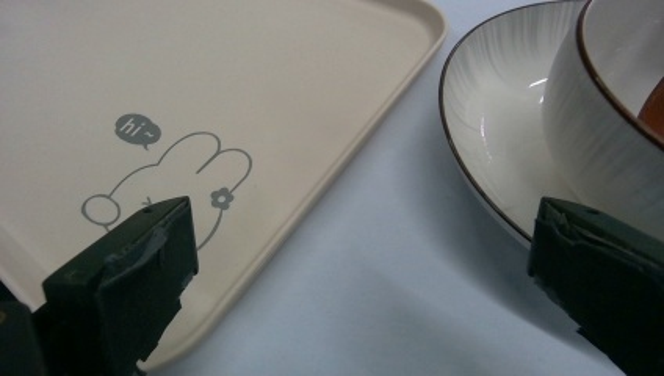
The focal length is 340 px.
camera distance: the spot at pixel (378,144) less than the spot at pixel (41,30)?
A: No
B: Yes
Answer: B
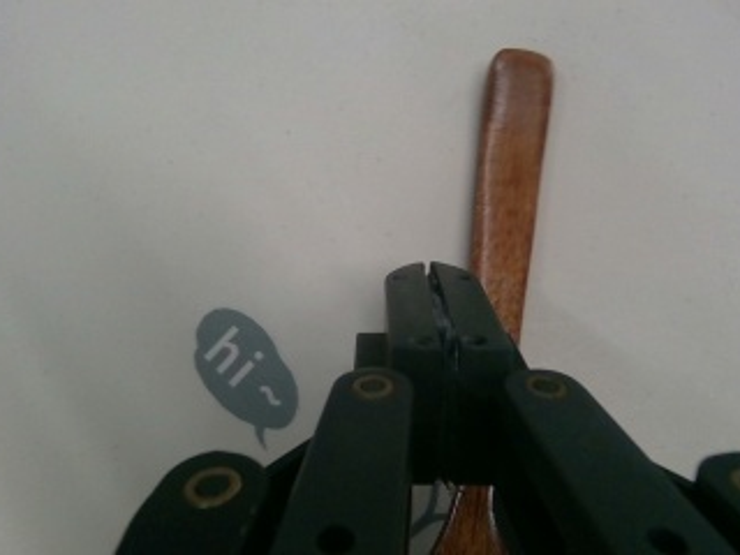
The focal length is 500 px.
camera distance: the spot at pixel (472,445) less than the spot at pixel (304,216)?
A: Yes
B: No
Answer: A
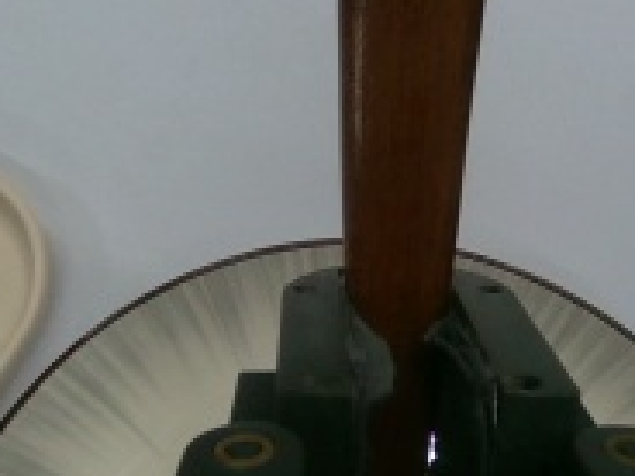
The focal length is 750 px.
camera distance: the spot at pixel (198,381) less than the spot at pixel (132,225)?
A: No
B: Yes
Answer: B
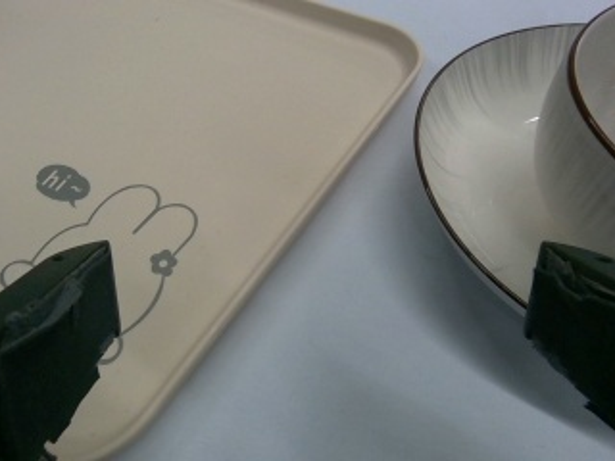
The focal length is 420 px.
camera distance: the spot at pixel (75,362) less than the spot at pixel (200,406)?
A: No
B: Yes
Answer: B
